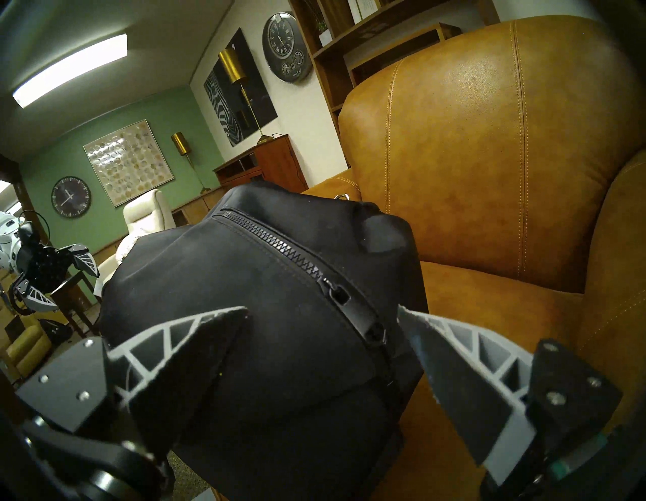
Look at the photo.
Q: Which is further off, point (177,195) or the zipper at (279,245)?
A: Of point (177,195) and the zipper at (279,245), the camera is farther from point (177,195).
Q: Would point (473,422) be farther from the viewpoint than point (143,313)? (Y/N)
A: N
Q: At what distance from the camera does point (527,106) appear?
A: Measured from the camera, point (527,106) is 13 inches away.
Q: Depth estimate for point (391,101), please.
A: The scene depth at point (391,101) is 22 inches.
Q: Depth estimate for point (451,179), please.
A: The distance from the camera to point (451,179) is 18 inches.
Q: If you stretched a string from point (473,422) straight to the zipper at (279,245), how long would it be?
A: Measured point to point, point (473,422) and the zipper at (279,245) are 5 inches apart.
Q: Compute the depth of point (409,450) in camera coordinates.
A: From the lens, point (409,450) is about 8 inches away.
